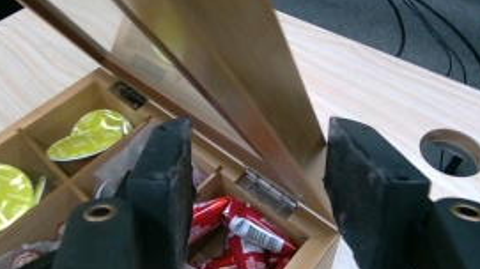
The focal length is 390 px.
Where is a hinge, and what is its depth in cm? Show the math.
Location: (271, 197)
Edge pixels: (244, 175), (293, 211)
Size in pixels = √((293 − 244)² + (211 − 175)²) = 61 px
Real size ≈ 3.6 cm
Distance from the camera = focal length × real size / size in pixels = 390 × 3.6 / 61 = 23.0 cm
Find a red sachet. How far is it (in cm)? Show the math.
Location: (248, 223)
Edge pixels: (226, 207), (287, 252)
Size in pixels = √((287 − 226)² + (252 − 207)²) = 76 px
Real size ≈ 4.2 cm
Distance from the camera = focal length × real size / size in pixels = 390 × 4.2 / 76 = 21.6 cm
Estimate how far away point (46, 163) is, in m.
0.260
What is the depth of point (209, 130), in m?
0.252
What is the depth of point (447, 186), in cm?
30.0
